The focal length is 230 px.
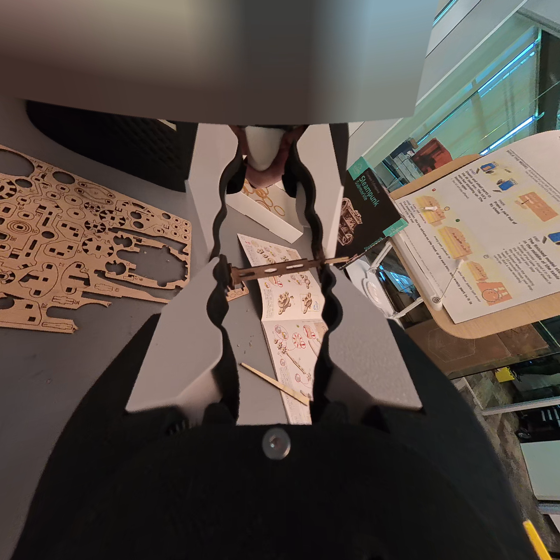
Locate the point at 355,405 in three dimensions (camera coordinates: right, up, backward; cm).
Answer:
(2.1, -3.5, -6.6)

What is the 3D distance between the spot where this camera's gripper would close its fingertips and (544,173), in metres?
0.571

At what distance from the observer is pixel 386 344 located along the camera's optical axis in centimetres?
7.8

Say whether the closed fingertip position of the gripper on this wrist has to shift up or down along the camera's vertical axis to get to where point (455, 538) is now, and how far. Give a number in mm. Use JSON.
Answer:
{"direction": "down", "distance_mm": 56}

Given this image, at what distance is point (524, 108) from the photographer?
3648 millimetres

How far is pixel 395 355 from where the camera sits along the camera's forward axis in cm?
7.4

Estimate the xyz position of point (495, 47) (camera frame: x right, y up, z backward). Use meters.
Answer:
(2.273, 2.454, -2.476)

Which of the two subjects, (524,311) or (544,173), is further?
(544,173)

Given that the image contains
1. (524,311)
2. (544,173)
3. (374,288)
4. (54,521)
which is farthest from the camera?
(374,288)

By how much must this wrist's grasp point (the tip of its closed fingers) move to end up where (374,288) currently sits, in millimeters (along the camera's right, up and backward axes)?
(247, -36, -461)

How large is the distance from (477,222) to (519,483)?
3972 mm

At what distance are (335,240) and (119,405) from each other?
0.461ft

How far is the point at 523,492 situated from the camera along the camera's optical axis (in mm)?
2568

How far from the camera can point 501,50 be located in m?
2.488

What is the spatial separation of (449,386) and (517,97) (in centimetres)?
559.4

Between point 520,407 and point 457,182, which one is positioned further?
point 520,407

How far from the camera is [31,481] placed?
133mm

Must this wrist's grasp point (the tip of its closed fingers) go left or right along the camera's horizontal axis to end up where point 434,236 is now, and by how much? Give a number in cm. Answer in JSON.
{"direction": "right", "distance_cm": 30.9}

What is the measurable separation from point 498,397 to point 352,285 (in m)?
5.349

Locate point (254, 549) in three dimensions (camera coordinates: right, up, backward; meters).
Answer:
(-0.004, -0.043, -0.038)

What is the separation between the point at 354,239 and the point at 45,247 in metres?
0.469

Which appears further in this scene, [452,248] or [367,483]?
[452,248]

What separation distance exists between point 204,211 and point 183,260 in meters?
0.151

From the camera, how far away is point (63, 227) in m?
0.209

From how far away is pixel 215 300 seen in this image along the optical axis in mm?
101

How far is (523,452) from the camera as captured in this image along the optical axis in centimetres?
323.2

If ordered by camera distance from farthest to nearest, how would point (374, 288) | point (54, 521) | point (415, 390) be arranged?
1. point (374, 288)
2. point (415, 390)
3. point (54, 521)
